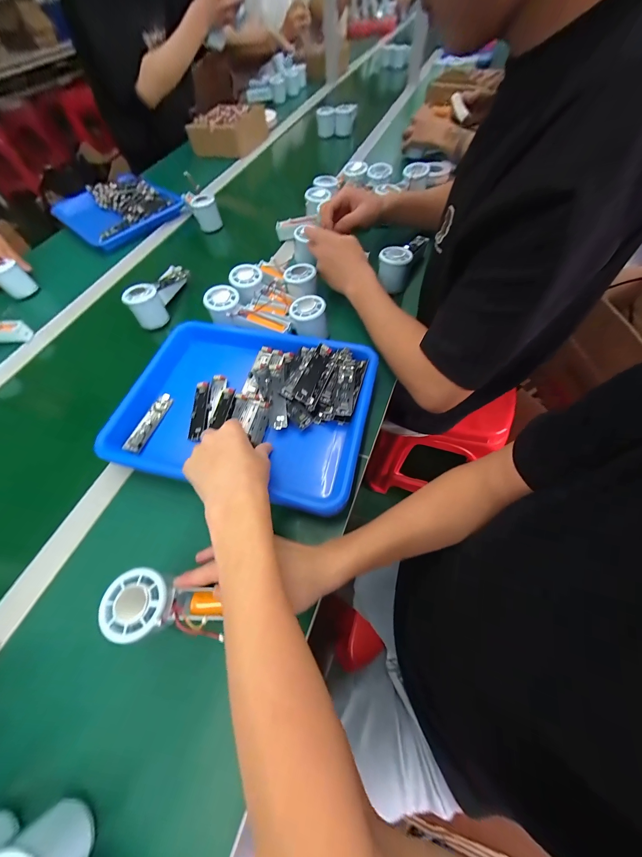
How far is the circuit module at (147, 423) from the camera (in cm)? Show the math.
Endpoints: (169, 394), (128, 452)
Real size ≈ 10.0 cm
Size in pixels = √((169 - 128)² + (452 - 394)²) = 71 px
Focal length ≈ 280 px
Depth = focal length · real size / size in pixels = 280 · 10.0 / 71 = 39.4 cm
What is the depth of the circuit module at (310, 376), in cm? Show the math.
Endpoints: (325, 345), (299, 403)
Real size ≈ 8.7 cm
Size in pixels = √((325 - 299)² + (403 - 345)²) = 64 px
Depth = focal length · real size / size in pixels = 280 · 8.7 / 64 = 38.1 cm
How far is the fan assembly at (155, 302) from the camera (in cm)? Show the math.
Endpoints: (132, 315), (189, 272)
Real size ≈ 13.4 cm
Size in pixels = √((189 - 132)² + (315 - 272)²) = 71 px
Depth = focal length · real size / size in pixels = 280 · 13.4 / 71 = 52.8 cm
